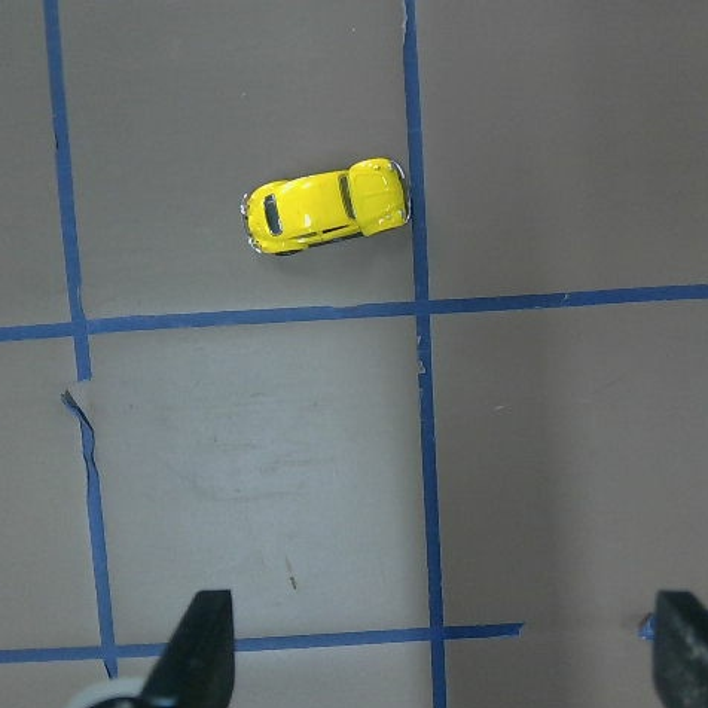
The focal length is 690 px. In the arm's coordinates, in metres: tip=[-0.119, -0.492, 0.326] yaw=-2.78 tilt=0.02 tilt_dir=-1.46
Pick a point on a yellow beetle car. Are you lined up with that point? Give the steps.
Yellow beetle car: pixel (289, 216)
Where the gripper would land: (400, 401)
Error right in the image ≈ -0.072 m
Error up in the image ≈ 0.128 m
Image right, in the arm's axes = (cos(yaw), sin(yaw)) = (cos(-2.78), sin(-2.78)) = (-0.935, -0.354)
Image up, in the arm's axes = (-sin(yaw), cos(yaw)) = (0.354, -0.935)
Move = error right · image right + error up · image up = -0.072 · (-0.935, -0.354) + 0.128 · (0.354, -0.935) = (0.113, -0.094) m
Goal = tip + move = (-0.119, -0.492) + (0.113, -0.094) = (-0.006, -0.586) m
Distance to move = √(0.113² + (-0.094)²) = 0.147 m
Lined up (within 0.02 m)? 0.147 ≥ 0.02, so no
